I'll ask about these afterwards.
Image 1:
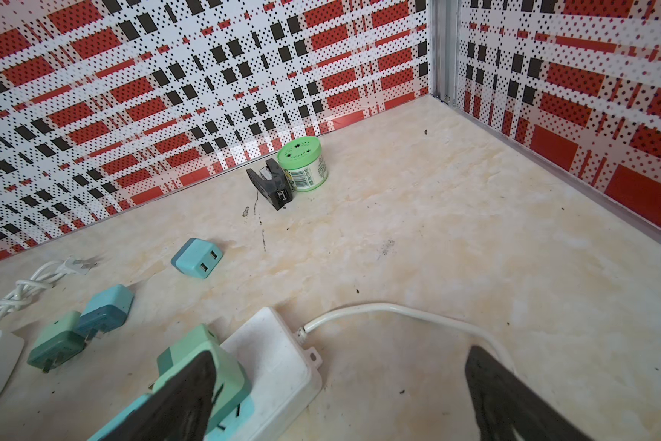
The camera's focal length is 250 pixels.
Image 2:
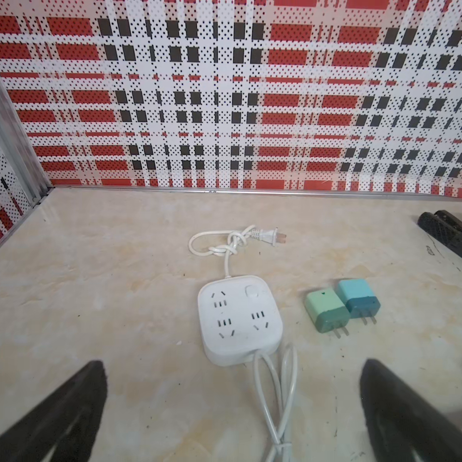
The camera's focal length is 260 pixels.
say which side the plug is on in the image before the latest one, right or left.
Left

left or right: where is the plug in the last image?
Right

